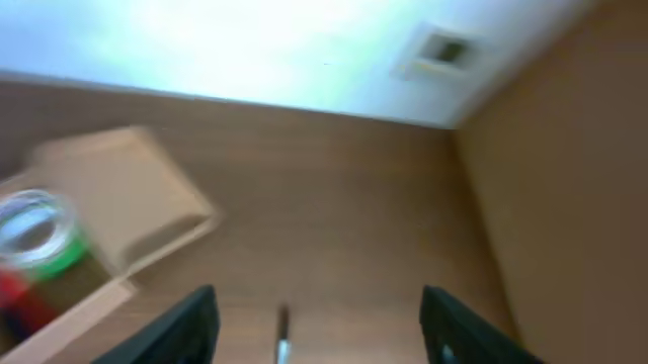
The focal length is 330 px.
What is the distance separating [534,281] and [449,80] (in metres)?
0.434

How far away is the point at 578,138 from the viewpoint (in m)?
0.543

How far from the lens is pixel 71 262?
46.2cm

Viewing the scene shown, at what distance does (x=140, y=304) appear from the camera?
1.538ft

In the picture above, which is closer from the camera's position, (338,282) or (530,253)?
(338,282)

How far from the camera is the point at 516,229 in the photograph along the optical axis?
0.649 meters

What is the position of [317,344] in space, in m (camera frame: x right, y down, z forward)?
(-0.006, 0.255, 0.510)

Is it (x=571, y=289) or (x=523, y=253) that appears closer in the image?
(x=571, y=289)

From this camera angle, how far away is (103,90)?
61.4 centimetres

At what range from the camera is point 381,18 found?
55.0 centimetres

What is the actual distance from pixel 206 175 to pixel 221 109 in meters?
0.155

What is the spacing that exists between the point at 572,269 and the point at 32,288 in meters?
0.819

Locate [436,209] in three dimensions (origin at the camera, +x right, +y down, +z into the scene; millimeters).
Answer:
(248, 62, 702)

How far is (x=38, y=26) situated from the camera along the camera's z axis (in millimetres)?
503

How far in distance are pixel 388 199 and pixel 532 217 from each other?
271mm

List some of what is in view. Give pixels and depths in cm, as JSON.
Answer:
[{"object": "pen", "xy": [281, 342], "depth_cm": 48.8}, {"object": "tape roll", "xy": [35, 235], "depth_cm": 47.2}, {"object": "container", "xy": [116, 197], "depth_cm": 53.0}]

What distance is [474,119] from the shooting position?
0.769 m
